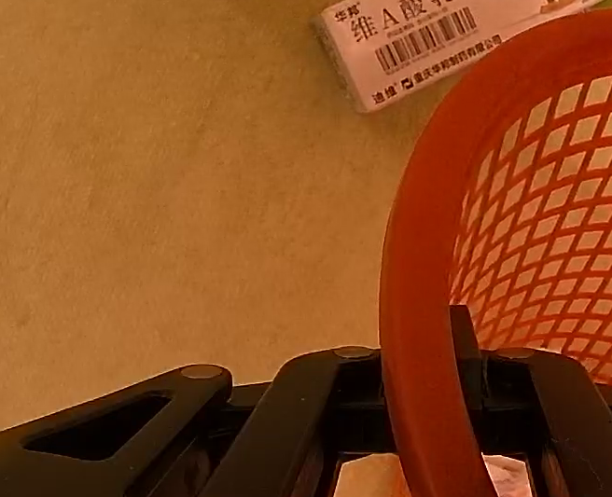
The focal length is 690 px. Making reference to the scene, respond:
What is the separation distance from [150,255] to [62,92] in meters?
0.059

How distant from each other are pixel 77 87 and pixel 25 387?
98 millimetres

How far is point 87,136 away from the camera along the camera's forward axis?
0.213 metres

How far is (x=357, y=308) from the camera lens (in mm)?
254

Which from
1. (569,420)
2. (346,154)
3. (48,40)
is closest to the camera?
(569,420)

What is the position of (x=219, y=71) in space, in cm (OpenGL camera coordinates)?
(-3.0, 5.9, -23.0)

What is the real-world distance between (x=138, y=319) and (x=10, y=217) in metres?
0.053

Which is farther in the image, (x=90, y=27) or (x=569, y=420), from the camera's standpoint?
(x=90, y=27)

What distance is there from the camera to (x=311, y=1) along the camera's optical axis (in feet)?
0.791

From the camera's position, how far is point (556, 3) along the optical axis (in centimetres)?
25.0

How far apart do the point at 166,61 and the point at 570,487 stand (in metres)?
0.196

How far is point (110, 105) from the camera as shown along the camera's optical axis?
0.216 m

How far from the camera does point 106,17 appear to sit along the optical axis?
21.3cm

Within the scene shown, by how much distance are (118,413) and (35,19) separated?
0.167 m

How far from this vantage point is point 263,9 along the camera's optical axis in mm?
234

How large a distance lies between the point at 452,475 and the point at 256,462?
0.080 feet

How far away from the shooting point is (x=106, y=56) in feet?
0.703

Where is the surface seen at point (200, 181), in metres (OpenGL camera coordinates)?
(-0.035, 0.022, -0.229)

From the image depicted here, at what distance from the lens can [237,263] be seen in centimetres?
23.6

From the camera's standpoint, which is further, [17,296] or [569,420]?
[17,296]

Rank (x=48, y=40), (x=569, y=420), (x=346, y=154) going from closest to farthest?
(x=569, y=420) → (x=48, y=40) → (x=346, y=154)

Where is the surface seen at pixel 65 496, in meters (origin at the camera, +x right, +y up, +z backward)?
(-0.024, -0.025, -0.062)
